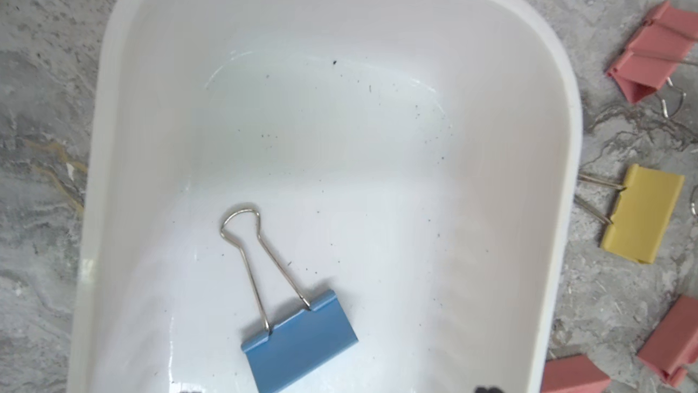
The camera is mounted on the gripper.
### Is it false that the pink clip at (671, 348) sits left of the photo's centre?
yes

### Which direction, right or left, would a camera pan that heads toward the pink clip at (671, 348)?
right

